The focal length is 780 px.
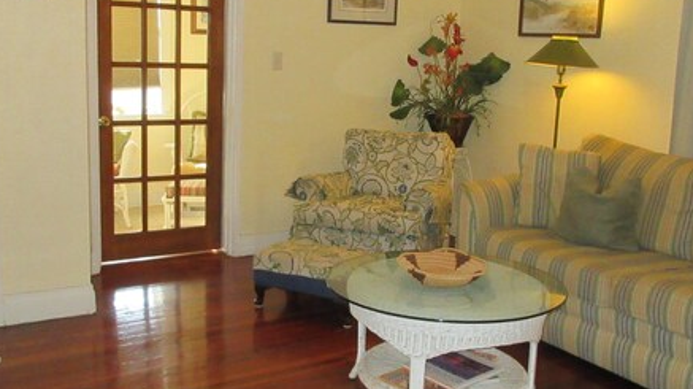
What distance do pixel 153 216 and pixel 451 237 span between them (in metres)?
2.08

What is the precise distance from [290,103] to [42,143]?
71.8 inches

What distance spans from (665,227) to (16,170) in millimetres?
3037

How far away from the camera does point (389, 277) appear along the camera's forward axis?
315cm

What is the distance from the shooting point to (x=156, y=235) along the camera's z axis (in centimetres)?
491

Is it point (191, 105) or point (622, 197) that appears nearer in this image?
point (622, 197)

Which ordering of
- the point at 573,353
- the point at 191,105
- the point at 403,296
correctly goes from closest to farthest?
the point at 403,296, the point at 573,353, the point at 191,105

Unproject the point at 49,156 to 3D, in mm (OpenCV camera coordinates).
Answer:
(-1413, -182, 3712)

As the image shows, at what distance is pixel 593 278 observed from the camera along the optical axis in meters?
3.34

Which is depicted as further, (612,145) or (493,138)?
(493,138)

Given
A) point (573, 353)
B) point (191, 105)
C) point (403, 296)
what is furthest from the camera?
point (191, 105)

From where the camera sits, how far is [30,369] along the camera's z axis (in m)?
3.24

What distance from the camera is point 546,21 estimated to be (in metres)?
4.93

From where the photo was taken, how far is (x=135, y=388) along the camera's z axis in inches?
122

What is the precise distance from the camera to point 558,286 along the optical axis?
3.09 meters

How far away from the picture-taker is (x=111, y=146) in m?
4.64

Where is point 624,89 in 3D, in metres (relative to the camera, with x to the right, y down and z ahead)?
(1.60, -0.60, 4.49)

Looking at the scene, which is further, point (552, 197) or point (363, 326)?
point (552, 197)

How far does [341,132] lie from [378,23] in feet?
2.60

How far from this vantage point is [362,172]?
4.74 m

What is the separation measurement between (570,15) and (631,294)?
2196mm

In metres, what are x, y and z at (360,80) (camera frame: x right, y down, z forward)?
(0.10, -0.79, 5.37)

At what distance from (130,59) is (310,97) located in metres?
1.19
